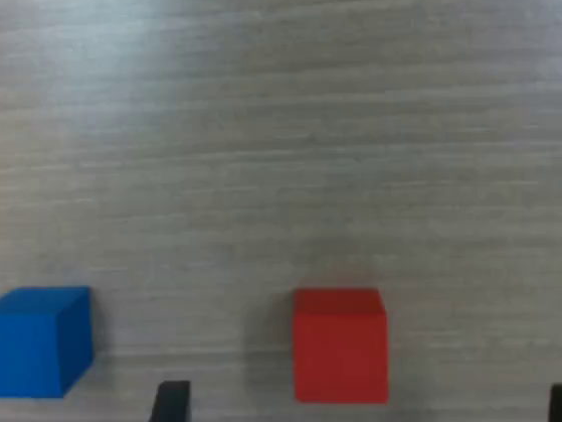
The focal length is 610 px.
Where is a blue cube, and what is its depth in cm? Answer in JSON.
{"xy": [32, 341], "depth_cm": 17.4}
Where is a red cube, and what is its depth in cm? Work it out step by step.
Location: (341, 343)
Edge pixels: (293, 345), (388, 345)
Size in pixels = 388 - 293 = 95 px
Actual size ≈ 2.5 cm
Distance = focal length · actual size / size in pixels = 610 · 2.5 / 95 = 16.1 cm
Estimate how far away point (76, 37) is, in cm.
19.0
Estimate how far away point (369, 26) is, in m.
0.181
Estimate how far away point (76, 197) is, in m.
0.196
